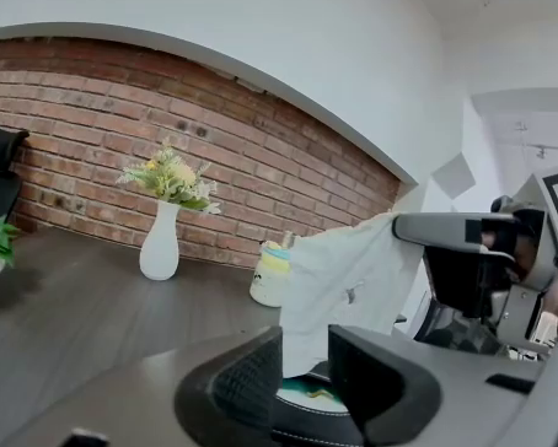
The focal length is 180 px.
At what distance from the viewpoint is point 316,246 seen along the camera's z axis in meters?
0.150

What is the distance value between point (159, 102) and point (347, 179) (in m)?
0.837

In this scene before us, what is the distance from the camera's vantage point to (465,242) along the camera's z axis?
0.099 metres

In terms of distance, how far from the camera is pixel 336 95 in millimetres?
619

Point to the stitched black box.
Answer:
[309,423]

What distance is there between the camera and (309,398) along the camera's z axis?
0.135 m

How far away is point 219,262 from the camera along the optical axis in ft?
2.305

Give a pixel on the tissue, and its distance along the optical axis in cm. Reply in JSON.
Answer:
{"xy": [339, 283], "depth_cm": 14.7}

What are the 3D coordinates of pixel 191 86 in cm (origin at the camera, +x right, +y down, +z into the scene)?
(-32.0, -48.5, 56.5)

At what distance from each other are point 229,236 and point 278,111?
529mm

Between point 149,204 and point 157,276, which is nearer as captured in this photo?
point 157,276

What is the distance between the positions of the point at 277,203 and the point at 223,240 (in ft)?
0.842

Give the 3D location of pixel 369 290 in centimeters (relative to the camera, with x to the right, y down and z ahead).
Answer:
(8.2, 6.1, 14.9)

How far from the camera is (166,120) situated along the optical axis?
0.562 meters

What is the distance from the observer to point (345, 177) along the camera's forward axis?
856mm

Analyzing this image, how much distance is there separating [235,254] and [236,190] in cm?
24.7

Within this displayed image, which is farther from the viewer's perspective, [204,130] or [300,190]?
[300,190]

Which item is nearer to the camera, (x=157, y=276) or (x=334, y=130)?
(x=157, y=276)

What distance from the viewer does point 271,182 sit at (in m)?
0.732
